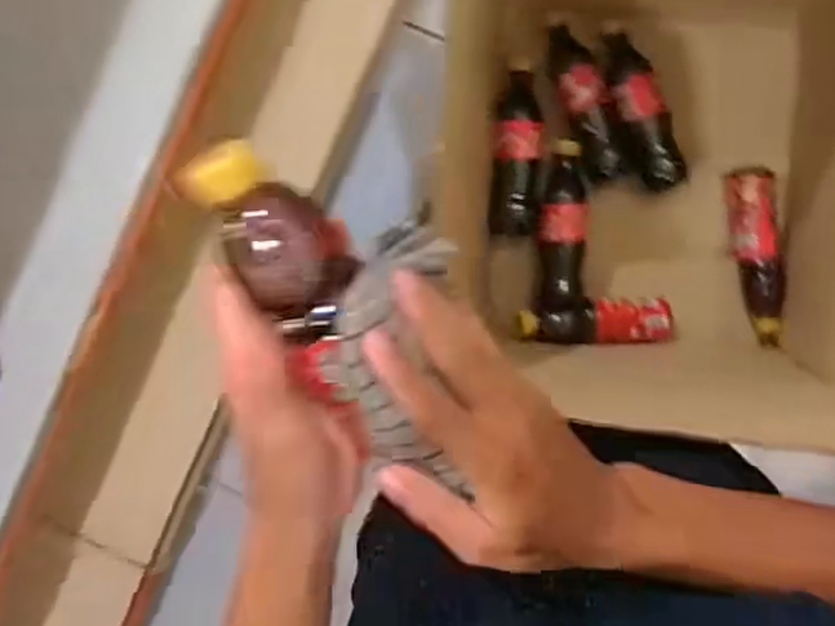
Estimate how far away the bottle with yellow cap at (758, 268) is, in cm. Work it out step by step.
Opposite edges: (750, 165), (768, 347)
Actual span ≈ 22.3 cm
Span in pixels = √((768 − 750)² + (347 − 165)²) = 183 px
Focal length ≈ 770 px
Distance from the camera = focal length × actual span / span in pixels = 770 × 22.3 / 183 = 93.8 cm
